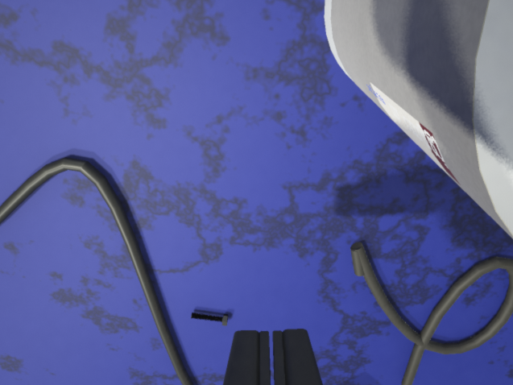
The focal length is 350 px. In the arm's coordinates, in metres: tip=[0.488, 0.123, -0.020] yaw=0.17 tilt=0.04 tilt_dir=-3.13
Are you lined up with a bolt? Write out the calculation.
Bolt: pixel (211, 317)
Going straight down, the gripper lands at: (272, 210)
Gap right in the picture ~ -0.030 m
Gap up in the picture ~ -0.059 m
Picture right, in the arm's axes = (cos(yaw), sin(yaw)) = (cos(0.17), sin(0.17)) = (0.986, 0.169)
Picture up, in the arm's axes = (-sin(yaw), cos(yaw)) = (-0.169, 0.986)
Move = gap right * picture right + gap up * picture up = -0.030 * (0.986, 0.169) + (-0.059) * (-0.169, 0.986) = (-0.020, -0.063) m
Goal = tip + move = (0.488, 0.123) + (-0.020, -0.063) = (0.468, 0.060) m
Distance to move = sqrt((-0.020)**2 + (-0.063)**2) = 0.066 m
Lined up (within 0.02 m)? 0.066 >= 0.02, so no
